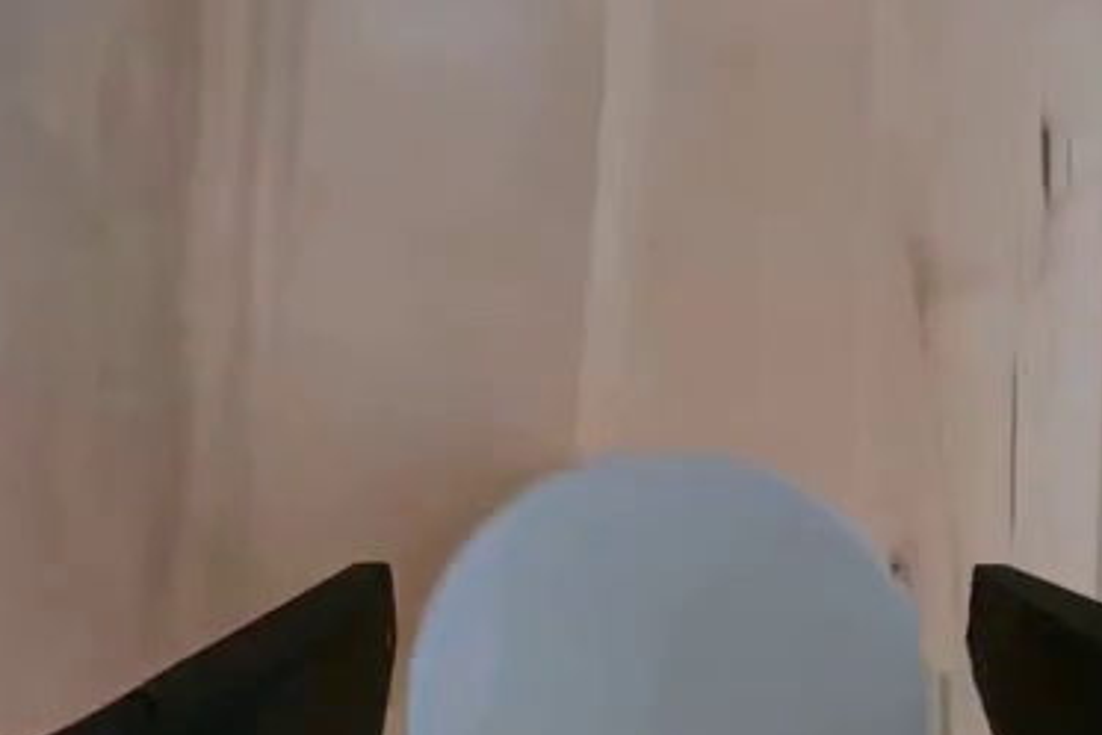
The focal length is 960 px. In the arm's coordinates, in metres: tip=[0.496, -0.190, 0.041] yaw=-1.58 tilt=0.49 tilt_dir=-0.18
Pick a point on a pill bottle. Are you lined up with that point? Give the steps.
Pill bottle: at (669, 698)
Spot straight below the gripper: (698, 598)
Offset right in the image ≈ -0.008 m
Offset up in the image ≈ -0.007 m
Image right, in the arm's axes = (cos(yaw), sin(yaw)) = (cos(-1.58), sin(-1.58)) = (-0.009, -1.000)
Image up, in the arm's axes = (-sin(yaw), cos(yaw)) = (1.000, -0.009)
Move = offset right × image right + offset up × image up = -0.008 × (-0.009, -1.000) + (-0.007) × (1.000, -0.009) = (-0.007, 0.008) m
Goal = tip + move = (0.496, -0.190) + (-0.007, 0.008) = (0.489, -0.182) m
Length of the move = √((-0.007)² + 0.008²) = 0.011 m
Lined up (within 0.02 m)? 0.011 < 0.02, so yes
